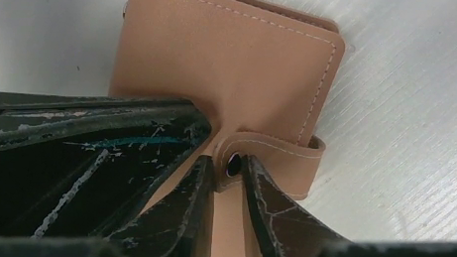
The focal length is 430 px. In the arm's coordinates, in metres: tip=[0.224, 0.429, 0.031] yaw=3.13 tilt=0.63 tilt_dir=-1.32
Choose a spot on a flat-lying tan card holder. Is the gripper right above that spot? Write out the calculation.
Flat-lying tan card holder: at (219, 49)
Where the gripper would land: (230, 154)
Offset right in the image ≈ -0.004 m
Offset up in the image ≈ 0.038 m
Image right, in the arm's axes = (cos(yaw), sin(yaw)) = (cos(3.13), sin(3.13)) = (-1.000, 0.012)
Image up, in the arm's axes = (-sin(yaw), cos(yaw)) = (-0.012, -1.000)
Move = offset right * image right + offset up * image up = -0.004 * (-1.000, 0.012) + 0.038 * (-0.012, -1.000) = (0.004, -0.038) m
Goal = tip + move = (0.224, 0.429) + (0.004, -0.038) = (0.228, 0.391) m
Length of the move = sqrt(0.004^2 + (-0.038)^2) = 0.038 m
Lined up (within 0.02 m)? 0.038 >= 0.02, so no
